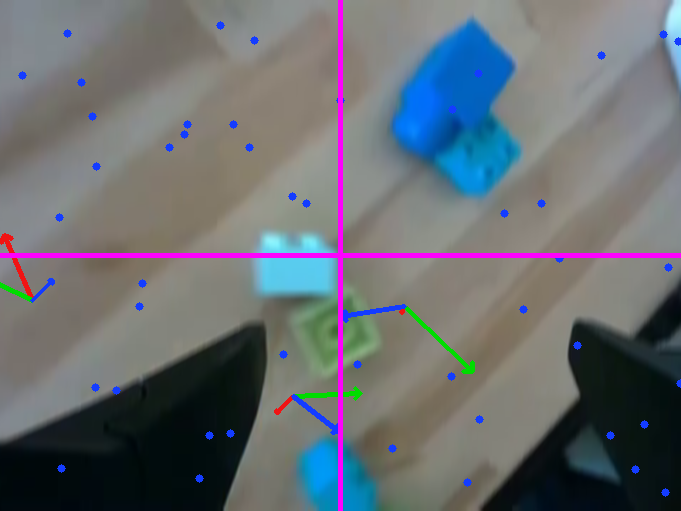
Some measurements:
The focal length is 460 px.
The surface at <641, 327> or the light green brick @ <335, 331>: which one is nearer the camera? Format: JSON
{"result": "light green brick @ <335, 331>"}
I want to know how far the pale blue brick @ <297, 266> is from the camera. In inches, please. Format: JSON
{"result_in": 7.9}
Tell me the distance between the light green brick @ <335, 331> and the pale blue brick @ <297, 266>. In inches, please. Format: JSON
{"result_in": 1.5}
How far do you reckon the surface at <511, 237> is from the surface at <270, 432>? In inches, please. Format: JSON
{"result_in": 6.7}
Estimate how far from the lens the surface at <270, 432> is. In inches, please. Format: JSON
{"result_in": 9.5}
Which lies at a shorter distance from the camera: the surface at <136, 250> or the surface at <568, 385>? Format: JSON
{"result": "surface at <136, 250>"}
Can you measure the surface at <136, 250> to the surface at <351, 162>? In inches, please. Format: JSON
{"result_in": 4.2}
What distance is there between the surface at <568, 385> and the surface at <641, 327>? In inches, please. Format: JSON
{"result_in": 2.6}
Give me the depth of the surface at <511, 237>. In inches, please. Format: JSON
{"result_in": 10.1}
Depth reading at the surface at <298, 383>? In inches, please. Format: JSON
{"result_in": 9.4}
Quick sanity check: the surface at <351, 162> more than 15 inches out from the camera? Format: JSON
{"result": false}
